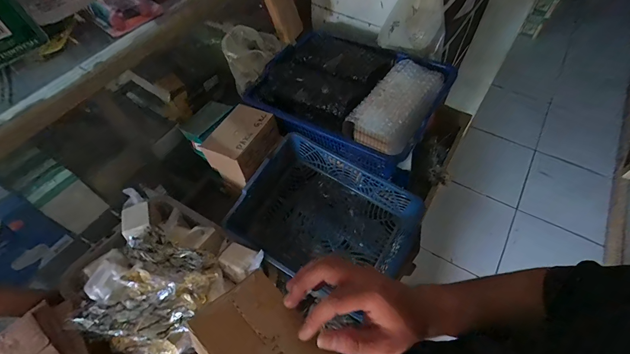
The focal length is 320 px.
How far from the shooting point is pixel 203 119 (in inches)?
24.44

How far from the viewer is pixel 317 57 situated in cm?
64.5

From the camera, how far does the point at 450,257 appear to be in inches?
53.41

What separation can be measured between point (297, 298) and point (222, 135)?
1.189 ft

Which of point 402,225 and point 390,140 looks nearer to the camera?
point 390,140

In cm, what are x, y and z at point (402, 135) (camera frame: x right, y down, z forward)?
(14.5, -6.9, 53.0)

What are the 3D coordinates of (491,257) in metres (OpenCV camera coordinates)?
(0.728, 0.331, 1.313)

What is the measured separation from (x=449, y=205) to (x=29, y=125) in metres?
1.268

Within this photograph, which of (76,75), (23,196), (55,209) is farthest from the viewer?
(55,209)

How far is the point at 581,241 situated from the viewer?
4.557ft

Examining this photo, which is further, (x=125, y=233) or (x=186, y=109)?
(x=186, y=109)

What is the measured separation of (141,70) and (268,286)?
582mm

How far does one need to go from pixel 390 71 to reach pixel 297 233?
0.364 meters

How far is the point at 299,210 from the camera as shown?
639 mm

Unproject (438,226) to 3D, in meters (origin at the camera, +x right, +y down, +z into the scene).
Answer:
(0.517, 0.208, 1.330)

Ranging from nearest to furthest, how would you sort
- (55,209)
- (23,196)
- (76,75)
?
(76,75) → (23,196) → (55,209)

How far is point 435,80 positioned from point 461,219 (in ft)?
2.854

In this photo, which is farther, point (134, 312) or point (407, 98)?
point (407, 98)

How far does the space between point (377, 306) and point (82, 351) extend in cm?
45.1

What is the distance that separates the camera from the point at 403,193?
56.7 cm

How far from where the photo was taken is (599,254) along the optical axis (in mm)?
1390

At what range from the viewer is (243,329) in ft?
0.931

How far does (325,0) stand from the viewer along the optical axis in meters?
0.733
